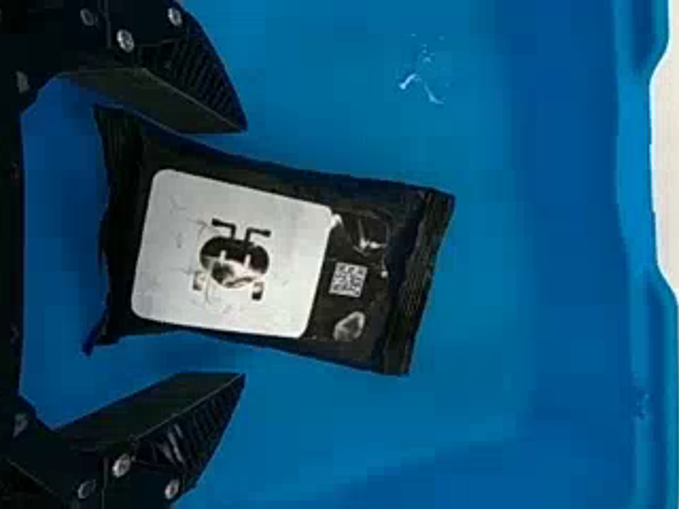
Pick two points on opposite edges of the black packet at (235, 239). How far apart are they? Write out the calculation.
Real size ≈ 13.1 cm
Opposite edges: (102, 229), (436, 255)
Size in pixels = √((436 − 102)² + (255 − 229)²) = 335 px
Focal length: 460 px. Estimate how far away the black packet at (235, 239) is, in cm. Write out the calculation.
Distance from the camera = focal length × real size / size in pixels = 460 × 13.1 / 335 = 18.0 cm
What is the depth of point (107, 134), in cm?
15.8
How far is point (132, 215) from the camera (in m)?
0.16
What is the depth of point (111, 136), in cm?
15.8
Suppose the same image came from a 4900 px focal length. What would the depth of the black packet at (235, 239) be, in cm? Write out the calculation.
Distance from the camera = focal length × real size / size in pixels = 4900 × 13.1 / 335 = 191.6 cm
